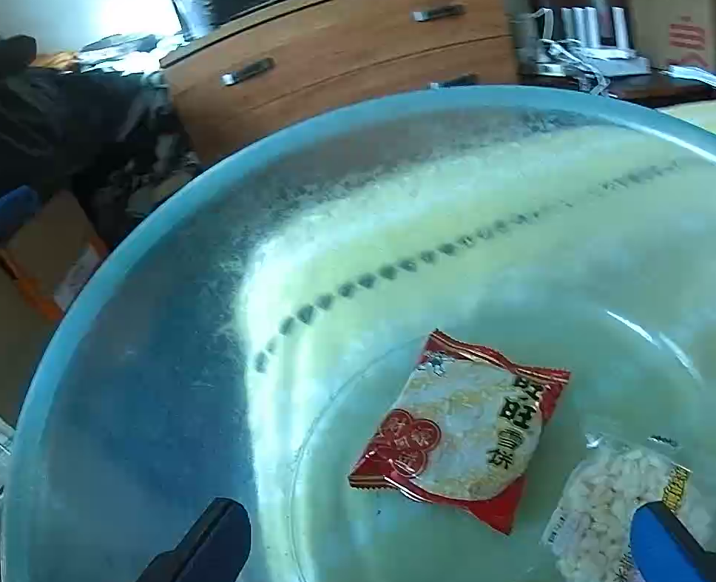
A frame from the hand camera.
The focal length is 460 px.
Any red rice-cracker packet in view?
Yep
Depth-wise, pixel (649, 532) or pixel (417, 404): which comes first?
It looks like pixel (649, 532) is nearer.
